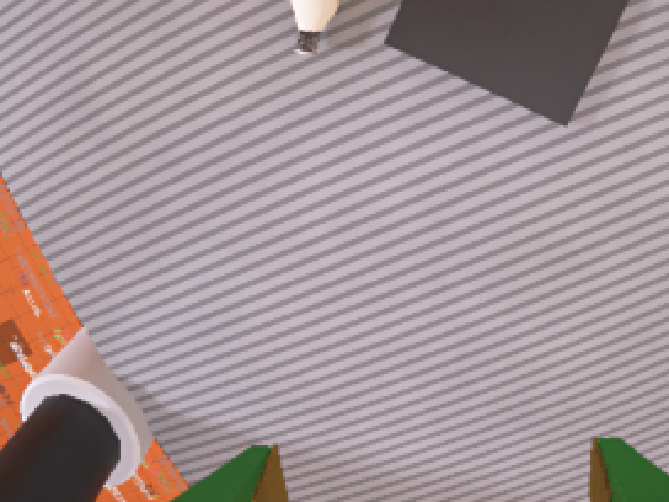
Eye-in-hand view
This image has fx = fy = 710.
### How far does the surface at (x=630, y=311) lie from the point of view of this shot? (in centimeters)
The surface at (x=630, y=311) sits about 37.2 centimetres away.

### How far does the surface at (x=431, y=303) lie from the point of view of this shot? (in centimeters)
The surface at (x=431, y=303) sits about 38.9 centimetres away.

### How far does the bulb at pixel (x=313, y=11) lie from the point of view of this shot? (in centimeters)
The bulb at pixel (x=313, y=11) sits about 32.0 centimetres away.

